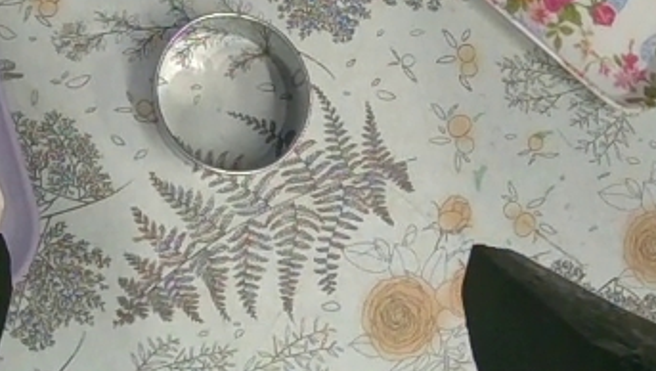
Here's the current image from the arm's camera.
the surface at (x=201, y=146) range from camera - 382 mm
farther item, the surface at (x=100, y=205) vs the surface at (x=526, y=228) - The surface at (x=526, y=228)
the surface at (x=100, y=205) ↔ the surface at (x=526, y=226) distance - 214 mm
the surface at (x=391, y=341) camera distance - 409 mm
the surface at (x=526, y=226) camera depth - 431 mm
